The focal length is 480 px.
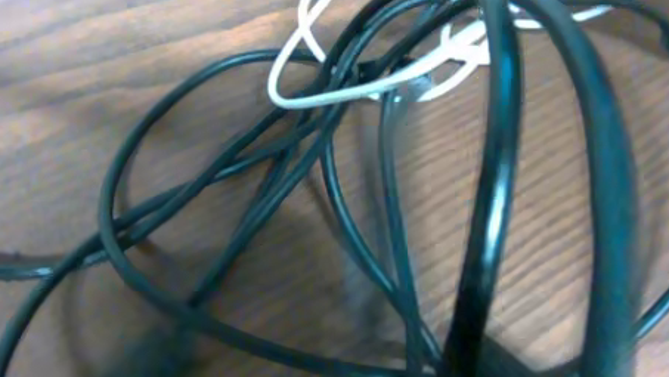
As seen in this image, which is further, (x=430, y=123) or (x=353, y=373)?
(x=430, y=123)

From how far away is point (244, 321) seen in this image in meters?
0.152

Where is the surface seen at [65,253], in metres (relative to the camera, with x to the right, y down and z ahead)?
(-0.089, 0.021, 0.154)

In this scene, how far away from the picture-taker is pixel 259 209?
16.7cm

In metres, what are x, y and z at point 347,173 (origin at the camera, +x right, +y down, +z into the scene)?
(0.005, -0.006, 0.181)

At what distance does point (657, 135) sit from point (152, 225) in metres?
0.207

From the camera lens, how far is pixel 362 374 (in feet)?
0.480

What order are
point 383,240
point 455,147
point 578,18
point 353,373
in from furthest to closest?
point 578,18 > point 455,147 > point 383,240 > point 353,373

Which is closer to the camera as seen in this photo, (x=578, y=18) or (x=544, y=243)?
(x=544, y=243)

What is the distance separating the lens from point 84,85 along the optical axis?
0.184 metres

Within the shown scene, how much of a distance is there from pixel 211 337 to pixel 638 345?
14.1cm

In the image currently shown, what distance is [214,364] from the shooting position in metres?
0.145

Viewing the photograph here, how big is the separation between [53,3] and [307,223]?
0.489ft

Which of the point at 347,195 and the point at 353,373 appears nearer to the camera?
the point at 353,373

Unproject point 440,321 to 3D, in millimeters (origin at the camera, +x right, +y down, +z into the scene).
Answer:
(35, 44, 160)

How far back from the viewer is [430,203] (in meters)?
0.179

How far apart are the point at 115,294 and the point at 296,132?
83 mm

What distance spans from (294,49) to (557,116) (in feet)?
0.377

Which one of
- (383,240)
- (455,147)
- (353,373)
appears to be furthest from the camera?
(455,147)

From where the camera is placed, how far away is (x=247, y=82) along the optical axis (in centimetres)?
19.4

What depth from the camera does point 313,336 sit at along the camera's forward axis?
15.3cm

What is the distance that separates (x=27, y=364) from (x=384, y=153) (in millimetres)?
134

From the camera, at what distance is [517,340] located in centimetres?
16.0
